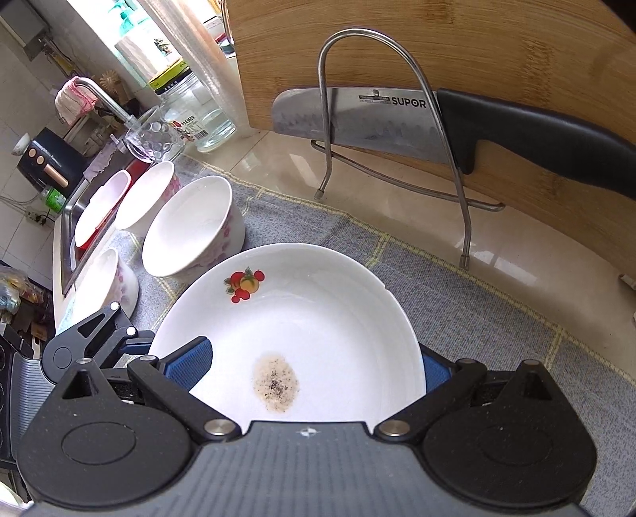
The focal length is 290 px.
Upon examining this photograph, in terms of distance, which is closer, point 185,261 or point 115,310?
point 115,310

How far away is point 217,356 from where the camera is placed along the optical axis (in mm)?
167

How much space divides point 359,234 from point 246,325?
116 mm

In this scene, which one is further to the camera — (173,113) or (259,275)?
(173,113)

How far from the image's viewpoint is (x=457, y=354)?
162 mm

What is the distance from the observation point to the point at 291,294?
16.5 cm

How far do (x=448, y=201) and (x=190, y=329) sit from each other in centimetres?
21.0

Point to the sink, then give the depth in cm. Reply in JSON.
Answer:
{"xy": [67, 223], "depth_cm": 73.4}

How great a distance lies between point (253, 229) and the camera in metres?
0.281

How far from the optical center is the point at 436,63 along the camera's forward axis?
0.386ft

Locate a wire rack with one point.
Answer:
(398, 119)

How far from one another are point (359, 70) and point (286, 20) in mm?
81

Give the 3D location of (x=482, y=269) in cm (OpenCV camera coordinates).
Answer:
(12.1, -0.1, 17.8)

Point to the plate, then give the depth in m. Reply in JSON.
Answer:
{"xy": [318, 318], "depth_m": 0.154}

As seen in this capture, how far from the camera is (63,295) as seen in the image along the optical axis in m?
0.461

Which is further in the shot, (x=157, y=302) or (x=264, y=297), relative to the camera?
(x=157, y=302)

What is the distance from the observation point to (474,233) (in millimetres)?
192

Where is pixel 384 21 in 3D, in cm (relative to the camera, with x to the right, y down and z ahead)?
(4.5, -14.3, 12.0)

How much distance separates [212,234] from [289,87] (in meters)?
0.140

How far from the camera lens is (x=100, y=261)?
31.5 cm

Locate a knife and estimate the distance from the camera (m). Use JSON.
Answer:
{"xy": [358, 119], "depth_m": 0.175}
